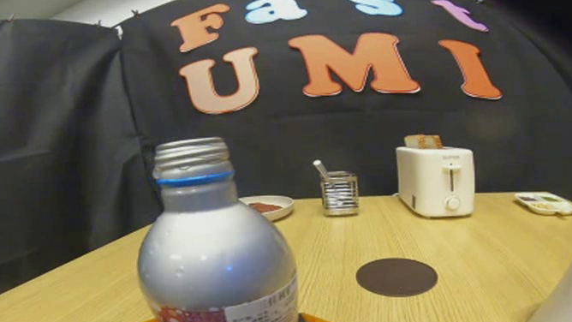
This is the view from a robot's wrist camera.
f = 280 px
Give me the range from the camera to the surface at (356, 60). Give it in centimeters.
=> Approx. 89.4 centimeters
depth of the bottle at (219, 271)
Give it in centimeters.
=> Approx. 8.7 centimeters
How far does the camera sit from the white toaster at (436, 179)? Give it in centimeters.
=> Approx. 51.0 centimeters
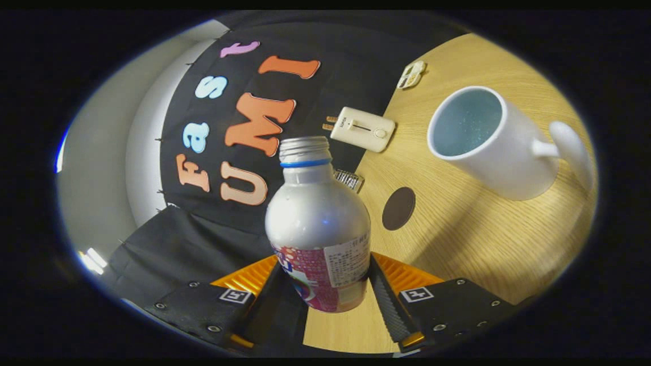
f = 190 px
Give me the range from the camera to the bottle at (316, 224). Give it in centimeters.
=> Approx. 9.5 centimeters
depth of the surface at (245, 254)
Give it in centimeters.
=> Approx. 113.0 centimeters
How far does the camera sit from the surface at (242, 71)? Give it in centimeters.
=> Approx. 70.1 centimeters
